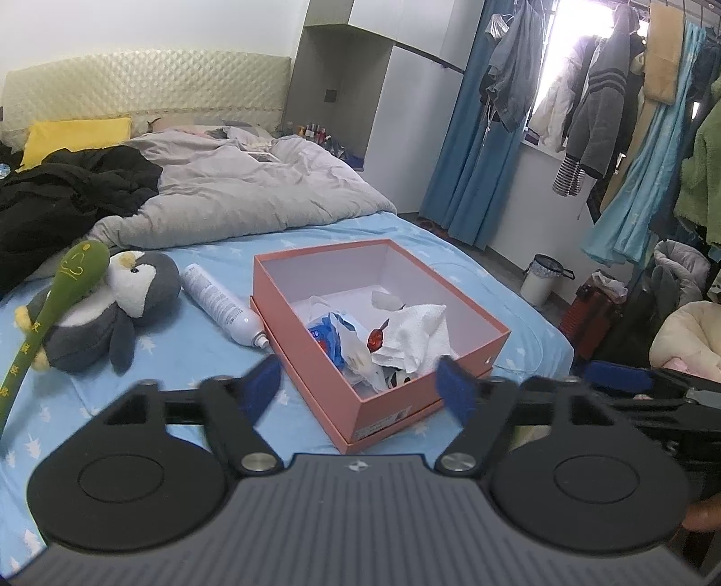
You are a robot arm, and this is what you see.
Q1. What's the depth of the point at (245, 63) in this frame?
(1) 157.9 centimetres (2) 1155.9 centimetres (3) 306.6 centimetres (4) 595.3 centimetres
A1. 1

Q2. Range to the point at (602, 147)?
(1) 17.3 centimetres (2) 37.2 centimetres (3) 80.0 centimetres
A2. 3

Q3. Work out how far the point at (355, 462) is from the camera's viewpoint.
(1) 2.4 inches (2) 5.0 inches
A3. 1

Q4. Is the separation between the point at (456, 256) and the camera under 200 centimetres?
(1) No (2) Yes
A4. 2

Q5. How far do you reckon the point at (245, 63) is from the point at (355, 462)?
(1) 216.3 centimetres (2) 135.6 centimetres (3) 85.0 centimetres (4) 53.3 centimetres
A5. 1

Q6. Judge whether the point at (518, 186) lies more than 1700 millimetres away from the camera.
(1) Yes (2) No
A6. 1

